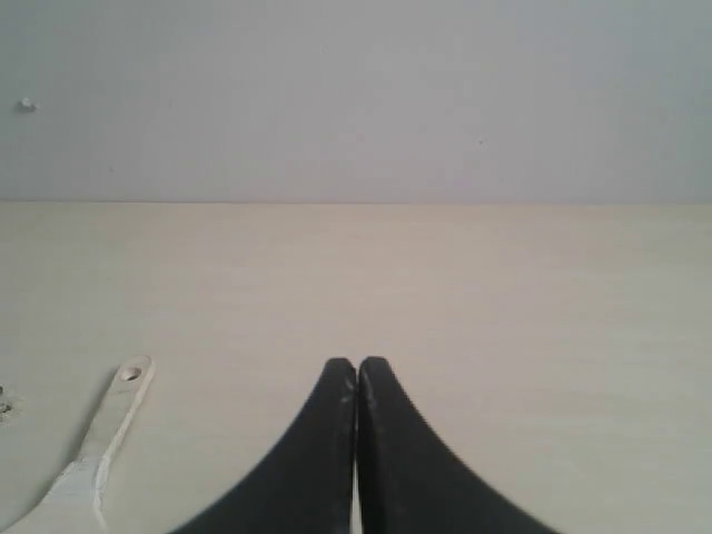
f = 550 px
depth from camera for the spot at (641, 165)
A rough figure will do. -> 65 centimeters
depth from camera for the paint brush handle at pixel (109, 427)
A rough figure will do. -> 37 centimeters
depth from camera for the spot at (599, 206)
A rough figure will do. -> 69 centimeters
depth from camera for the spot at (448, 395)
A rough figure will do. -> 40 centimeters
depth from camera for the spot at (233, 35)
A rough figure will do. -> 60 centimeters
